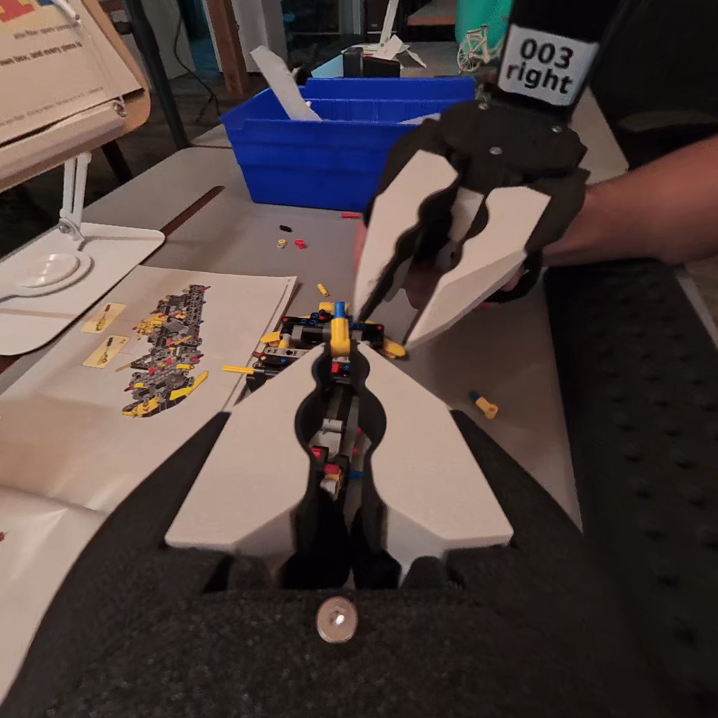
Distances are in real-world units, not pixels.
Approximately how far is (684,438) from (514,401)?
94 mm

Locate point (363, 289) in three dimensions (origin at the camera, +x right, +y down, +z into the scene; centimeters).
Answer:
(0.1, -2.8, 14.2)

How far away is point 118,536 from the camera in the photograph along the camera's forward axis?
0.06 metres

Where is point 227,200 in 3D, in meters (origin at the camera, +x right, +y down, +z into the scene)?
(-0.194, -0.231, 0.514)

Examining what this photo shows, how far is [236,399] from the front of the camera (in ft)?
0.87

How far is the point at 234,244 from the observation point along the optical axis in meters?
0.43

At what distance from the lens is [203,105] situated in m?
3.63

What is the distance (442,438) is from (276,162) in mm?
464

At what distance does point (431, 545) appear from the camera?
0.06 m

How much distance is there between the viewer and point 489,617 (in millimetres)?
49

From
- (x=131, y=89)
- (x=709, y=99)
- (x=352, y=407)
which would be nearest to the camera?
(x=352, y=407)

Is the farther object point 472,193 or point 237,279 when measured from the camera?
point 237,279

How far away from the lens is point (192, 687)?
40 mm

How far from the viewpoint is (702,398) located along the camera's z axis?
232 mm

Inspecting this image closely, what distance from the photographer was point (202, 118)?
334.6 cm

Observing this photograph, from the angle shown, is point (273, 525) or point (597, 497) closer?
point (273, 525)

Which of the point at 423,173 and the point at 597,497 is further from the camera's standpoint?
the point at 597,497

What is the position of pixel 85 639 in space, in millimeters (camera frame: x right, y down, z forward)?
(-40, 41, 47)

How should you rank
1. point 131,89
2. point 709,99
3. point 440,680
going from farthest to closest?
1. point 709,99
2. point 131,89
3. point 440,680

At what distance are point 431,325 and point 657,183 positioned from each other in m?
0.32

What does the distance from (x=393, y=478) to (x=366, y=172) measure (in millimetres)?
431

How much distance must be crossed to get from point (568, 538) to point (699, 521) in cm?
18.6
